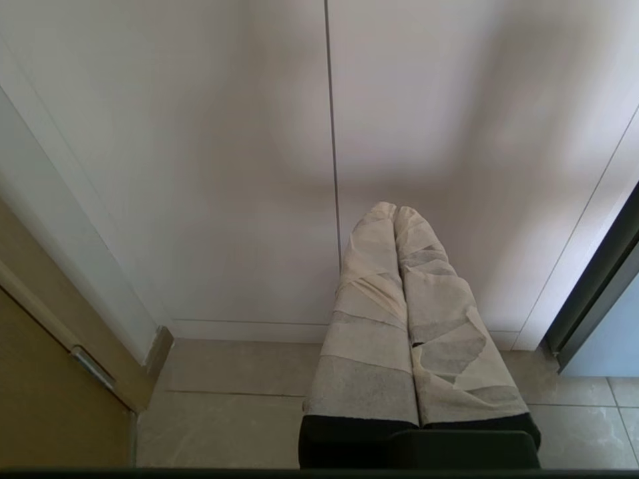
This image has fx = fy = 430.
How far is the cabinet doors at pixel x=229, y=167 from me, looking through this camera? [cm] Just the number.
73.5
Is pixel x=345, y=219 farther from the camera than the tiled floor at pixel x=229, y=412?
no
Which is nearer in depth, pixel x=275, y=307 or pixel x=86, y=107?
pixel x=86, y=107
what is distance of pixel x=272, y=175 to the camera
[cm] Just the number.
74.3
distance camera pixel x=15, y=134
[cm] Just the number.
67.0
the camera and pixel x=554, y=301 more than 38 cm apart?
yes
